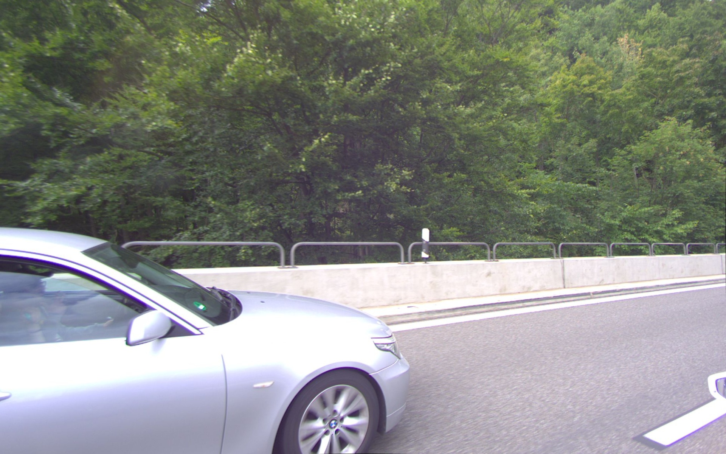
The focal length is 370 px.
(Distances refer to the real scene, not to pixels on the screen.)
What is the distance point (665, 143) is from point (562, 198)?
498cm

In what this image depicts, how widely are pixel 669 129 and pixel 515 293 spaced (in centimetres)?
1614

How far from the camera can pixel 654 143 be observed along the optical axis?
1703 cm

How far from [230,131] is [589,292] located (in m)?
9.49

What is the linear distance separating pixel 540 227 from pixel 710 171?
26.7 ft

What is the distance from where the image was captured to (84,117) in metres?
8.43

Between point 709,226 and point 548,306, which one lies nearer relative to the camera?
point 548,306

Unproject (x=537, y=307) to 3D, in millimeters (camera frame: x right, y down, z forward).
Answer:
(3324, 1450, 7195)

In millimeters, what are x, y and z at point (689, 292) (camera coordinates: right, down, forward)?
(8071, 1512, 9298)

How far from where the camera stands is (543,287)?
8.81 m

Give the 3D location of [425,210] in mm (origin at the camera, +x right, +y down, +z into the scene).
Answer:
(1898, -595, 11740)

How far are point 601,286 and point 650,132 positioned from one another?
43.2 ft

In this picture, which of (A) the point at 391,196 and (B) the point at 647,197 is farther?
(B) the point at 647,197

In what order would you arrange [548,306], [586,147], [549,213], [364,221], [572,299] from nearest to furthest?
[548,306] → [572,299] → [364,221] → [549,213] → [586,147]

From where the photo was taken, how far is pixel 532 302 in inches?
304

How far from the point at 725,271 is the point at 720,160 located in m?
11.2

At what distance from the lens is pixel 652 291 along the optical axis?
9.22m

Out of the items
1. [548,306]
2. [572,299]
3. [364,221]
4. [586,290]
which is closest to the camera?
[548,306]

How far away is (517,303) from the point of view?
7.61 meters

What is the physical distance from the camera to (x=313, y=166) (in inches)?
373

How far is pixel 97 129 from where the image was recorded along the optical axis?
834cm

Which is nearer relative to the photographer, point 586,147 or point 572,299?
point 572,299

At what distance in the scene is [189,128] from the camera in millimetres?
8679
